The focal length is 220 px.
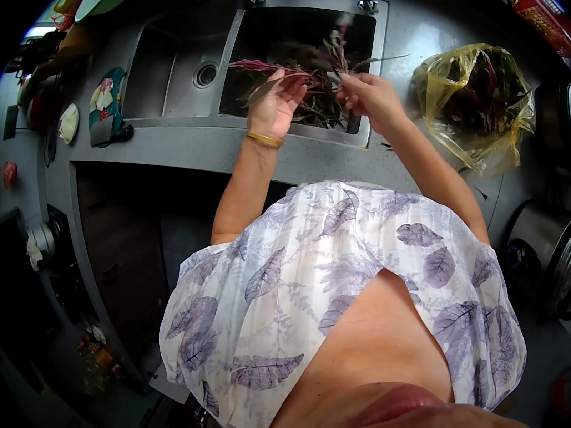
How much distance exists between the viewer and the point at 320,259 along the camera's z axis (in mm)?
181

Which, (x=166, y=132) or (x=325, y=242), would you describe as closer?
(x=325, y=242)

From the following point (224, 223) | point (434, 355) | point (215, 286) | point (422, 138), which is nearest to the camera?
point (434, 355)

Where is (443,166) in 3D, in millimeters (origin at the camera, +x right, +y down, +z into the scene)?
(221, -72, 249)

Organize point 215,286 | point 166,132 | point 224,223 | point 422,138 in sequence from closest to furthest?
point 215,286, point 422,138, point 224,223, point 166,132

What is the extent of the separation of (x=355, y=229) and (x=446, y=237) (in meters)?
0.112

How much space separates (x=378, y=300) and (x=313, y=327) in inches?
2.26

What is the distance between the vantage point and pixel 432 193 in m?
0.278

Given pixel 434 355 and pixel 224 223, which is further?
pixel 224 223

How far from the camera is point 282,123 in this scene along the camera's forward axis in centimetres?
31.1

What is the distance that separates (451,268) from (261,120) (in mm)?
290

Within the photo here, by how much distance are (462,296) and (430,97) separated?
1.061 feet

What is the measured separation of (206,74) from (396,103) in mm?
729

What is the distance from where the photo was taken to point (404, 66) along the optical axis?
0.346 m

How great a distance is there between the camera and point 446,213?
0.703 ft

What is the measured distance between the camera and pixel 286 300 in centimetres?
16.2

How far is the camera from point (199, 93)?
65.7 cm

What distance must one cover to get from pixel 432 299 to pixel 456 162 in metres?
0.393

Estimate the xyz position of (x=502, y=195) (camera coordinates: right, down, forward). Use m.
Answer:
(0.553, -0.063, 0.359)

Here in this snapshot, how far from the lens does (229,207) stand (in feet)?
1.138

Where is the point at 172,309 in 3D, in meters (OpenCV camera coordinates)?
(-0.115, 0.092, 0.185)

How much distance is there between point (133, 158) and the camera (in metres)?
0.530

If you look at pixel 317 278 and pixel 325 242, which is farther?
pixel 325 242
